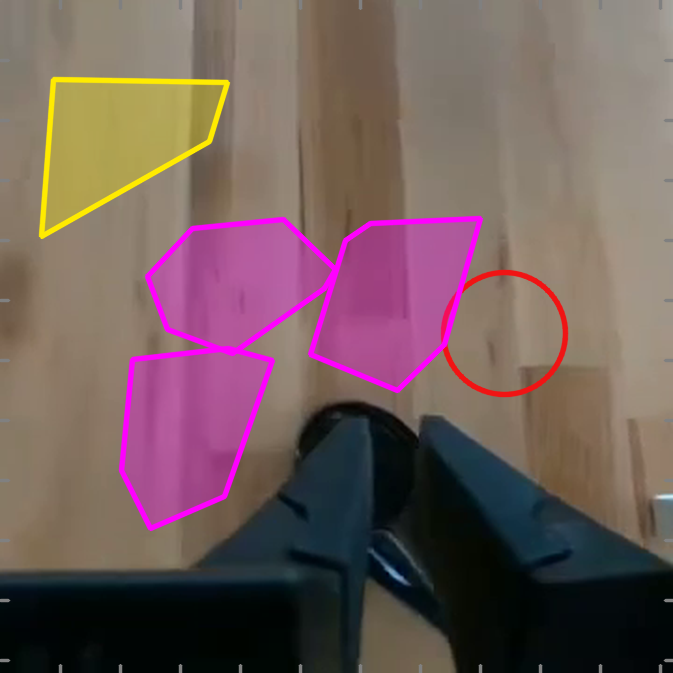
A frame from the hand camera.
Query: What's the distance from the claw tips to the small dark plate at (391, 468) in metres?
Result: 0.124 m
